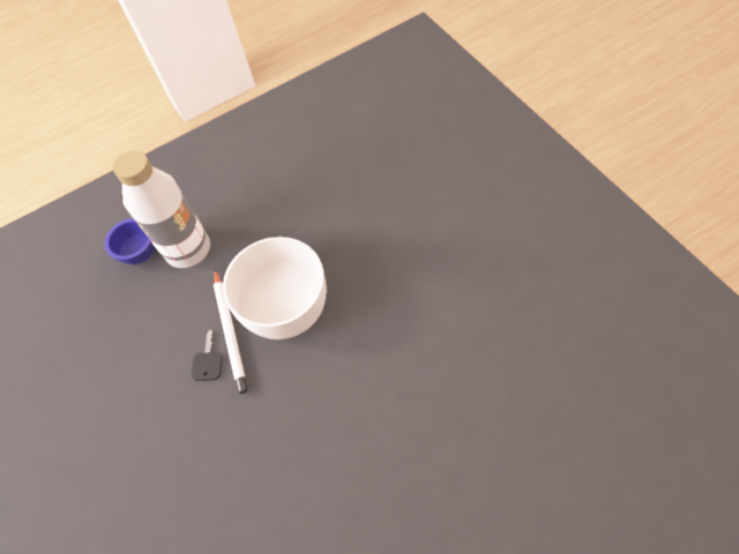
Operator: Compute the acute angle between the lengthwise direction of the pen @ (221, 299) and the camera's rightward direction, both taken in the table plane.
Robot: About 72°.
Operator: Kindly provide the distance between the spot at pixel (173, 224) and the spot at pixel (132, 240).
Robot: About 4.2 in.
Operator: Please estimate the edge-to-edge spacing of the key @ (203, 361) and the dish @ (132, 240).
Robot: About 4.5 in.
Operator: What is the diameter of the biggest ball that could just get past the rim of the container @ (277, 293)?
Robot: About 3.6 in.
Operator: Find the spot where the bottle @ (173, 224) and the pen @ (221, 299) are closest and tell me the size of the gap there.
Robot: About 0.9 in.
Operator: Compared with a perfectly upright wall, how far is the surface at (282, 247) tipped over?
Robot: About 3°.
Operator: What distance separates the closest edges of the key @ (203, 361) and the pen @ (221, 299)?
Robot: About 0.3 in.
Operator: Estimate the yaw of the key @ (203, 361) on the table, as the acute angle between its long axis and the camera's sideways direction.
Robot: About 88°.
